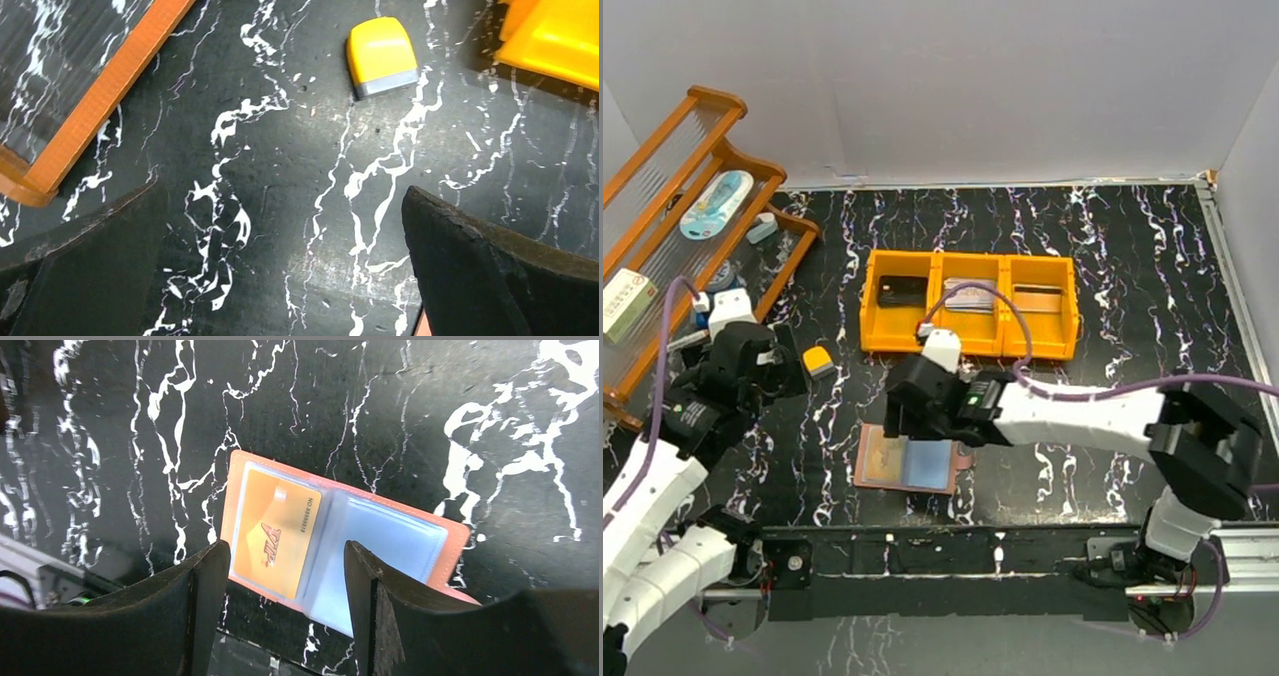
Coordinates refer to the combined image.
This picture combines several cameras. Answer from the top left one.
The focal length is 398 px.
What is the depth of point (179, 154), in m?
0.297
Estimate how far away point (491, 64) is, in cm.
30.3
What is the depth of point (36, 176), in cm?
27.0
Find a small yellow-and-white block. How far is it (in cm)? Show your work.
Location: (382, 57)
Edges: (369, 20), (389, 88)
Size in the image = √((389 - 369)² + (88 - 20)²) = 71 px
Real size ≈ 5.1 cm
Distance = focal length · real size / size in the image = 398 · 5.1 / 71 = 28.6 cm
